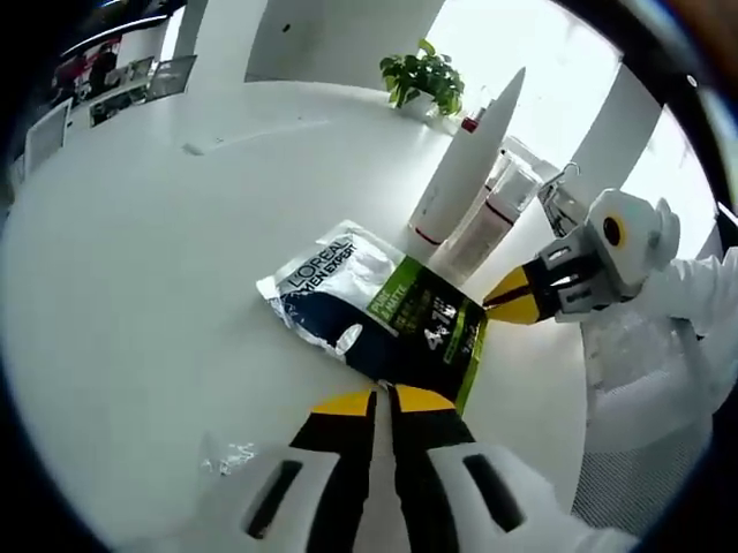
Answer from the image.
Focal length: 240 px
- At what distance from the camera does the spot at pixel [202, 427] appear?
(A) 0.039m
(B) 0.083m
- (B) 0.083m
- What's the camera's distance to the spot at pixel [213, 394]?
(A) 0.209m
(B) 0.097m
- (B) 0.097m
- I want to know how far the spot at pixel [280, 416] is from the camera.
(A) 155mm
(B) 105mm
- (B) 105mm
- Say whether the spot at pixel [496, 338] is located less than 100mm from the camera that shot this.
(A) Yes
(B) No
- (B) No
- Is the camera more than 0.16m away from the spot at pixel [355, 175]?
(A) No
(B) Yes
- (B) Yes
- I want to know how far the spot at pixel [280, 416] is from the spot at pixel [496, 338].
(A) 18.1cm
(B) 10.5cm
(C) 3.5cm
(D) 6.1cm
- (A) 18.1cm
